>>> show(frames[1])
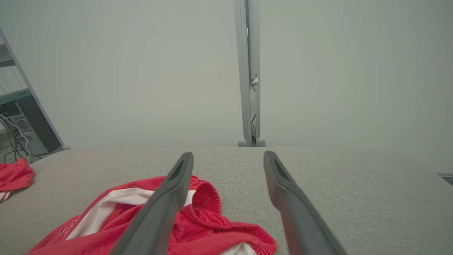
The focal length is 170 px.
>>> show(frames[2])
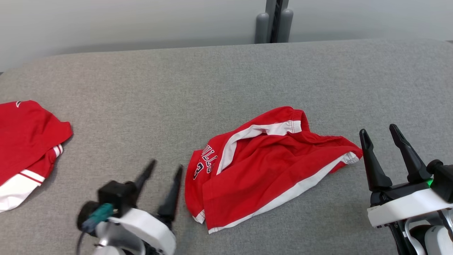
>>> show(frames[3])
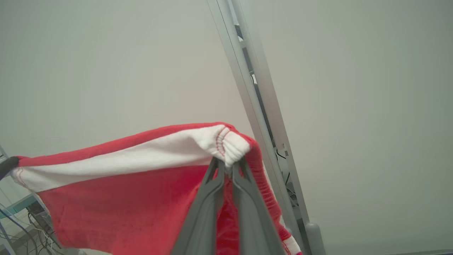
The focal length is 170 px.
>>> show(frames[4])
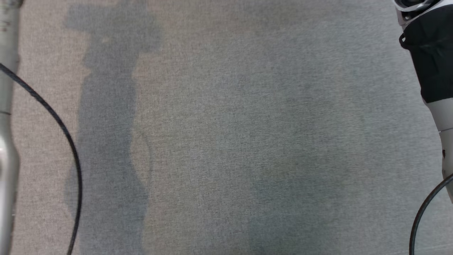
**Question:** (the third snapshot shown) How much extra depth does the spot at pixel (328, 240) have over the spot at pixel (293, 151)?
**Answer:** About 0.072 meters

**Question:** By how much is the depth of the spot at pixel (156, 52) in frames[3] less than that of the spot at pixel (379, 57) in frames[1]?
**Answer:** 0.185 meters

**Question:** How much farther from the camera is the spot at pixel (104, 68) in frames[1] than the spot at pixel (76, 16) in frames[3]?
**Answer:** 0.346 meters

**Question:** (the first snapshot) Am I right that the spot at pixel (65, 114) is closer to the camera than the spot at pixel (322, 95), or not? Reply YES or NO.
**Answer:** NO

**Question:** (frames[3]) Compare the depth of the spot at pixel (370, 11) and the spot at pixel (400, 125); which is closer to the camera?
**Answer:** The spot at pixel (370, 11)

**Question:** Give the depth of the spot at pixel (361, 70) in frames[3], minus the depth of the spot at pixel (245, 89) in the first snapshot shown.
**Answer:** -0.382 meters

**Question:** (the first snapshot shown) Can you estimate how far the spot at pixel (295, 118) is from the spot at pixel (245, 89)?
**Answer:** About 0.232 meters

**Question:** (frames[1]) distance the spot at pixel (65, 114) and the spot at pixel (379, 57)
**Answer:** About 1.316 meters

